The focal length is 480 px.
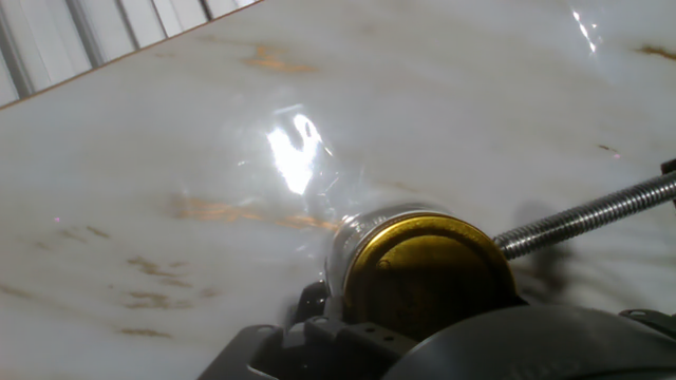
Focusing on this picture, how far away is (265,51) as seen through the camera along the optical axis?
28.4 cm

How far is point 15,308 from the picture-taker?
0.271 metres

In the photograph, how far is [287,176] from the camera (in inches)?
11.12

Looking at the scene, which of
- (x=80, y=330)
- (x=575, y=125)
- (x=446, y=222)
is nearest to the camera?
(x=446, y=222)

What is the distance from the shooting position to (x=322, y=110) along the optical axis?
285mm

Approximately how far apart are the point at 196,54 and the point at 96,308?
0.157m

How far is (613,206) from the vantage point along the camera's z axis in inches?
11.27

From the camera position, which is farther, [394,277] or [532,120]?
[532,120]

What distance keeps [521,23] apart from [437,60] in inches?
2.24

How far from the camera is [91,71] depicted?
280mm

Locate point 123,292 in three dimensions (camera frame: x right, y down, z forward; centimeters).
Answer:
(-12.7, 5.8, 27.4)

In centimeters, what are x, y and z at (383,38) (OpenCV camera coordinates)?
(2.4, -9.3, 28.9)

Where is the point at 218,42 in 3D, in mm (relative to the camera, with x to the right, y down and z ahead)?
(-75, -88, 283)

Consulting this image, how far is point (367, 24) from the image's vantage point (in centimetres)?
28.9

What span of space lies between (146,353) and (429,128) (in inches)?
8.29

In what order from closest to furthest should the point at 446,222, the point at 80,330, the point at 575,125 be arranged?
the point at 446,222 < the point at 80,330 < the point at 575,125

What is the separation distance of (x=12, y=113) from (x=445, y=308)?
10.31 inches

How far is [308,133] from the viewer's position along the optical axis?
0.284 m

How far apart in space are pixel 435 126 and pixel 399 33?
6.0 centimetres

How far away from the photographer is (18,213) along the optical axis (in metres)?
0.273

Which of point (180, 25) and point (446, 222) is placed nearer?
point (446, 222)

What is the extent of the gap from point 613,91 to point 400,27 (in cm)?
13.7
